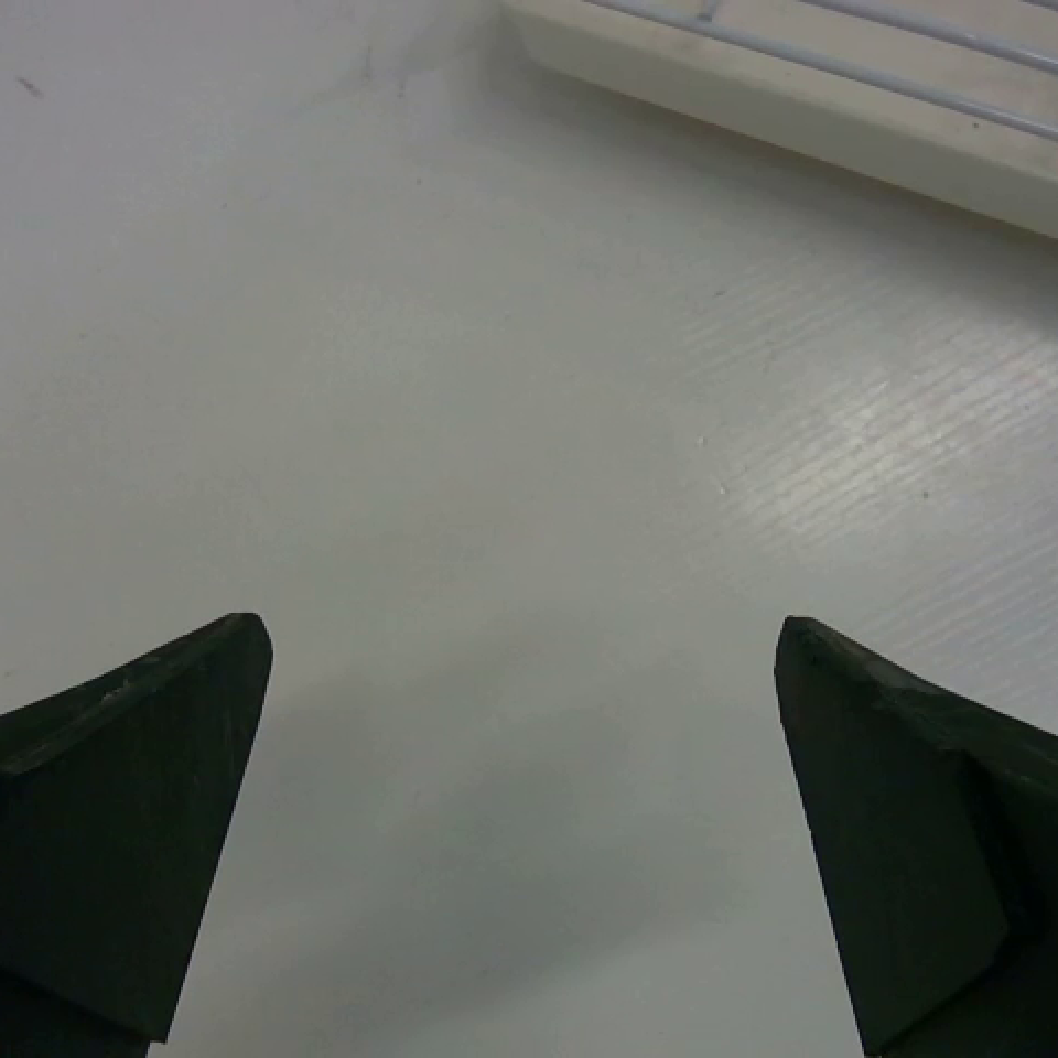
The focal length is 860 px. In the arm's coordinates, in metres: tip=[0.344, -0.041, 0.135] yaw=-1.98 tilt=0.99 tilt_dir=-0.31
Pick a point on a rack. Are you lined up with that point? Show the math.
Rack: at (898, 100)
Going straight down, the gripper lands at: (592, 630)
Error right in the image ≈ 0.090 m
Error up in the image ≈ 0.146 m
Image right, in the arm's axes = (cos(yaw), sin(yaw)) = (cos(-1.98), sin(-1.98)) = (-0.398, -0.917)
Image up, in the arm's axes = (-sin(yaw), cos(yaw)) = (0.917, -0.398)
Move = error right × image right + error up × image up = 0.090 × (-0.398, -0.917) + 0.146 × (0.917, -0.398) = (0.098, -0.141) m
Target = tip + move = (0.344, -0.041) + (0.098, -0.141) = (0.442, -0.182) m
Distance to move = √(0.098² + (-0.141)²) = 0.172 m
Lined up (within 0.02 m)? 0.172 ≥ 0.02, so no
